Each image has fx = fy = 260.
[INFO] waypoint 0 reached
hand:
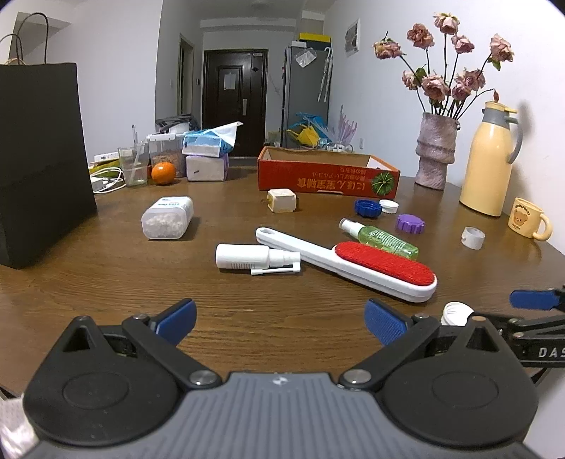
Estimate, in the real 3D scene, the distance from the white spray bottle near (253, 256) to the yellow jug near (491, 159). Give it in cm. 65.5 cm.
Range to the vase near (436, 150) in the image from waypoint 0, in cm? 68.0 cm.
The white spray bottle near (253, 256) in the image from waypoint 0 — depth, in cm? 29.5 cm.
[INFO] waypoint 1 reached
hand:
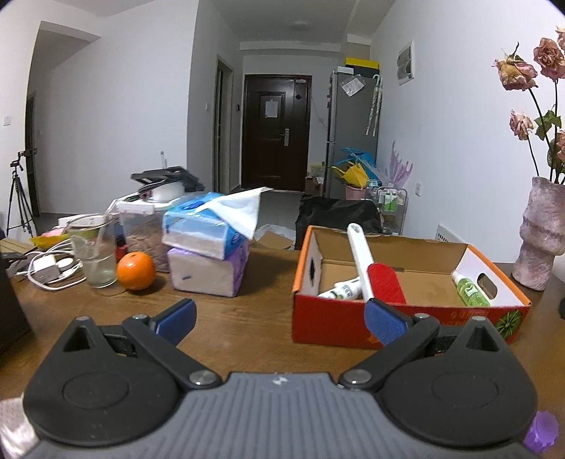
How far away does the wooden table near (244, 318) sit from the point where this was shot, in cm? 33.0 cm.
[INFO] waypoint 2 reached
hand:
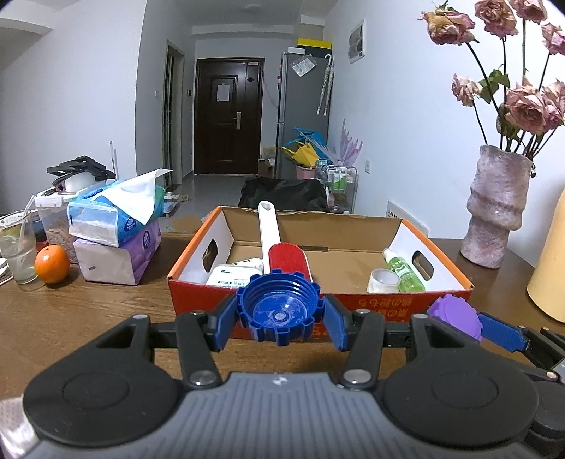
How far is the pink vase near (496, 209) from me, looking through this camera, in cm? 37.3 cm.
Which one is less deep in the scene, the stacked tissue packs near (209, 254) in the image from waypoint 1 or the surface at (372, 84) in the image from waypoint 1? The stacked tissue packs near (209, 254) in the image from waypoint 1.
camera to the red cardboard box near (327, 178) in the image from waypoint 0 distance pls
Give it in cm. 56.9 cm.
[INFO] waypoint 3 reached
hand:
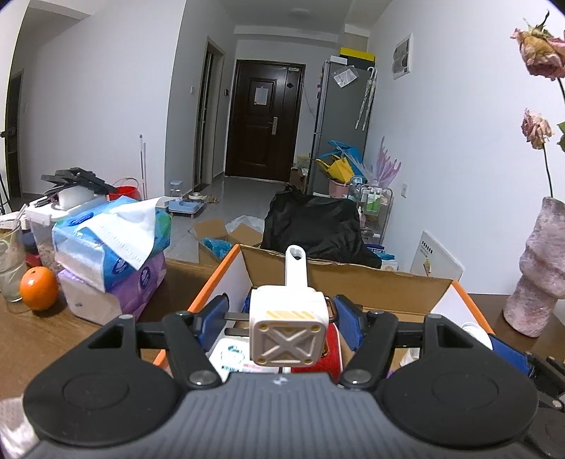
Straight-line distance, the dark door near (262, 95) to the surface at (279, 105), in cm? 34.0 cm.
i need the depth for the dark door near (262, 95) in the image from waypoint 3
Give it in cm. 397.4 cm.
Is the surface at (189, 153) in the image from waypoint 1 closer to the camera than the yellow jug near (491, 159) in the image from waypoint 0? Nope.
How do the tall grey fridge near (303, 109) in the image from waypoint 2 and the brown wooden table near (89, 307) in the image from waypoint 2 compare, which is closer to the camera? The brown wooden table.
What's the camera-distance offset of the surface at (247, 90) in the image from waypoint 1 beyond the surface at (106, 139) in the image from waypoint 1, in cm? 174.9 cm.
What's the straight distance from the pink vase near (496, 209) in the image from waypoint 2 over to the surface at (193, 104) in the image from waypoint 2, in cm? 460.5 cm.
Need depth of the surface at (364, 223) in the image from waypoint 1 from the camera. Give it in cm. 144.9 cm.
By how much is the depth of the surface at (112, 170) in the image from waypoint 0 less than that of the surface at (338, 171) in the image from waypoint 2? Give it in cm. 113.3 cm.
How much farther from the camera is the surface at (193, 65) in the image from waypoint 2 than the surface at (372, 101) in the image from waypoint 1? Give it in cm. 111.3 cm.
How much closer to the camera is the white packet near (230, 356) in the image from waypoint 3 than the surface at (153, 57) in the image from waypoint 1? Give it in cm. 184.2 cm.
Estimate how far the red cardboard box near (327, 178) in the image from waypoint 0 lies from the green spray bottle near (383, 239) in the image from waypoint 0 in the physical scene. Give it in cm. 26.9 cm.
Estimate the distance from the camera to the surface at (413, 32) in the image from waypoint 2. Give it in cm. 94.0 cm.
